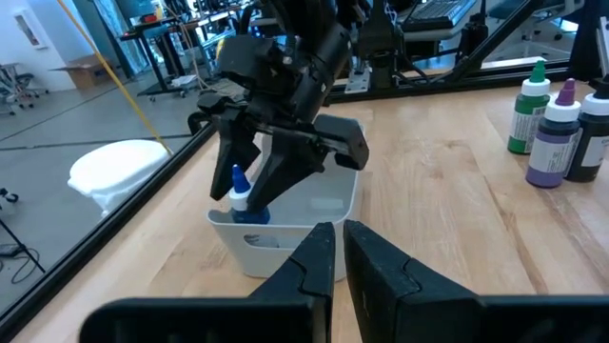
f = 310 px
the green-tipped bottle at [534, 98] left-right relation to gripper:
right
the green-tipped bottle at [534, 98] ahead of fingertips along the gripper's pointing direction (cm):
28.8
